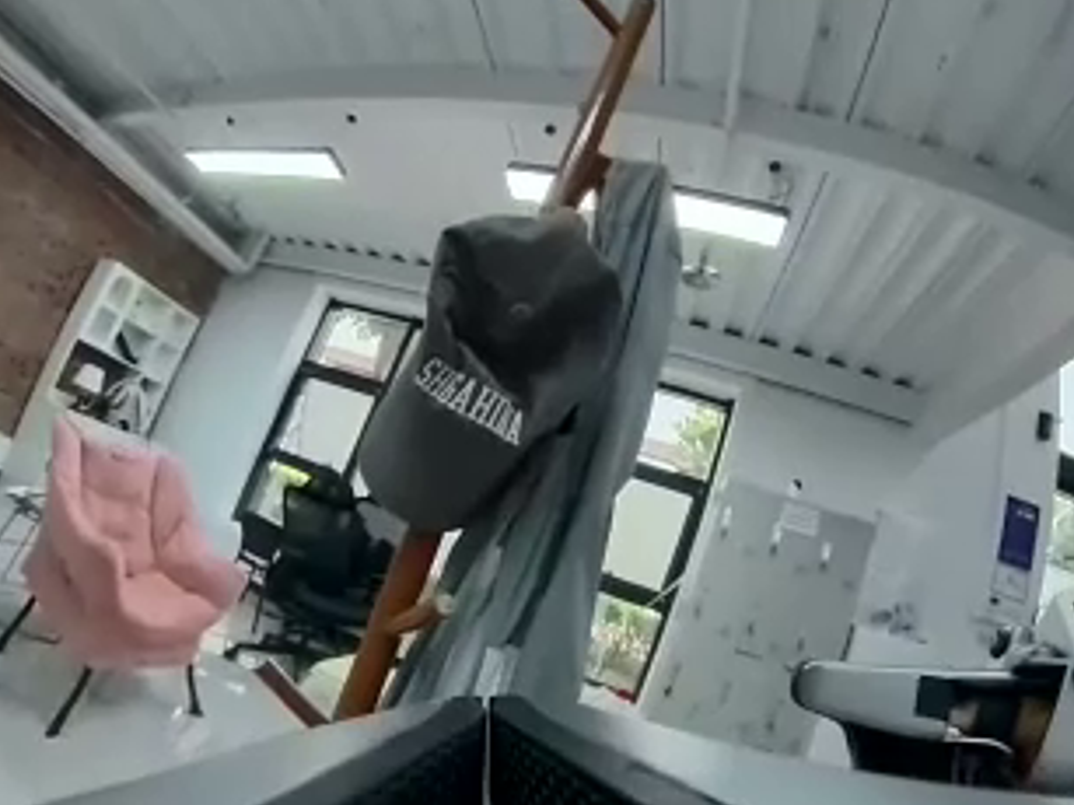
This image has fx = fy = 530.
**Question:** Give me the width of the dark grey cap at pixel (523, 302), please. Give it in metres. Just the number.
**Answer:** 0.131

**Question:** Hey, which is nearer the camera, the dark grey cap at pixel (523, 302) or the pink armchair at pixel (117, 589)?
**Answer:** dark grey cap

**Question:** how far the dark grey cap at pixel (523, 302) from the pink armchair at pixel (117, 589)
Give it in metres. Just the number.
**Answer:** 1.508

